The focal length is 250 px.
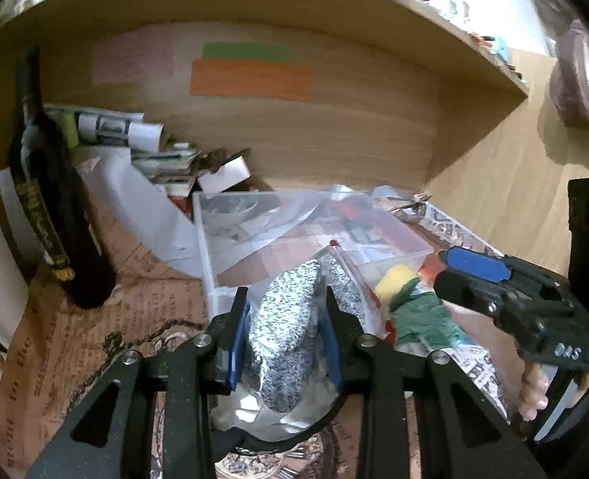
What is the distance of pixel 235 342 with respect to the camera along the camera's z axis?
7.9 cm

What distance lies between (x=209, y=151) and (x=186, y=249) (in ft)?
0.578

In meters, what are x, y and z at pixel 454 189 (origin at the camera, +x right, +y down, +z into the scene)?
(0.349, -0.106, 0.448)

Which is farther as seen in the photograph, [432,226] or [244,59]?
[432,226]

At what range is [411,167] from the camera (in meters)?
0.503

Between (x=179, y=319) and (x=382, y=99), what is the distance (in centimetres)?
48.4

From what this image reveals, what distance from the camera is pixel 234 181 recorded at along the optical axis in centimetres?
34.3

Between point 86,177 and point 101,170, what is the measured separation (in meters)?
0.028

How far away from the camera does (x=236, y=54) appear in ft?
0.967

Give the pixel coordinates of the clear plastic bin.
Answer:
(221, 221)

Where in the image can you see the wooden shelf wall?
(506,181)

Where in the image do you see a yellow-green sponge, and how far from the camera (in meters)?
(399,283), 0.223 meters

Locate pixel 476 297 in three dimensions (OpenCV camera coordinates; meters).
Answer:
(0.106, 0.034, 0.112)

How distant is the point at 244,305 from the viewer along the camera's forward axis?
0.100 metres

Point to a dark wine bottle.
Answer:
(51, 213)

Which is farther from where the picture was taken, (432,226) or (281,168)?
(432,226)

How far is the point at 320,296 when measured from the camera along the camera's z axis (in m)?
0.108

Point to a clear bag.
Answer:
[285,333]

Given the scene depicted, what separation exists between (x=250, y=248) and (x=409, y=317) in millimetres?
218

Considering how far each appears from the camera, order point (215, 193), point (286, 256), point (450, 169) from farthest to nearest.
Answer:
point (450, 169), point (286, 256), point (215, 193)

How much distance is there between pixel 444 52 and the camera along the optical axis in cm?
22.7

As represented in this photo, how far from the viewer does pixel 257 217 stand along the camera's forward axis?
0.358 metres
